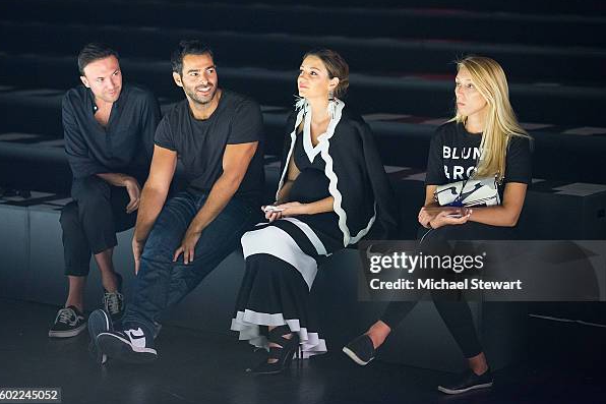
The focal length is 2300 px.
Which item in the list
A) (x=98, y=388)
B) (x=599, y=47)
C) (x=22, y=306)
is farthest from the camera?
(x=599, y=47)

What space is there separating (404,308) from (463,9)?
17.7 feet

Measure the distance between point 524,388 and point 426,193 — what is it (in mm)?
784

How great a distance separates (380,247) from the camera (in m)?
8.19

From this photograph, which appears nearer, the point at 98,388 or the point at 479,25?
the point at 98,388

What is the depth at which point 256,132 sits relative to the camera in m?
8.55

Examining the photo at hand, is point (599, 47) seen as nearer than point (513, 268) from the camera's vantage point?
No

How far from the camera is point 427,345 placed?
26.4ft

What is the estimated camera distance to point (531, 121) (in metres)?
10.8

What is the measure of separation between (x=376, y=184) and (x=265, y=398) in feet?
3.32

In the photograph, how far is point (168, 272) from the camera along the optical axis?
8.29 meters

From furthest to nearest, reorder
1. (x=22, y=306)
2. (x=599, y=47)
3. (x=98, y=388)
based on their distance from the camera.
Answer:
1. (x=599, y=47)
2. (x=22, y=306)
3. (x=98, y=388)

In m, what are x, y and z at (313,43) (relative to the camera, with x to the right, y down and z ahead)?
(0.06, -0.88, 12.76)

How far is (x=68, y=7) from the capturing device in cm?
1453

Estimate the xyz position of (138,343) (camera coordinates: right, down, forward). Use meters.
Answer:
(-0.58, 0.50, 8.11)

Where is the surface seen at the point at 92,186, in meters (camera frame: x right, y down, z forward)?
(-0.81, -0.06, 8.83)

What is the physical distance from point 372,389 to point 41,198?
8.42ft

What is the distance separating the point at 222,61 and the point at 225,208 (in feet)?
15.1

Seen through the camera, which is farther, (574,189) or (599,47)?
(599,47)

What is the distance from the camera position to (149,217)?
858 centimetres

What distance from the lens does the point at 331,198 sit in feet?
27.1

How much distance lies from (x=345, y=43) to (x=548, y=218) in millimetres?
4169

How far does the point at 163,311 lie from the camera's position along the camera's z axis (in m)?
8.35
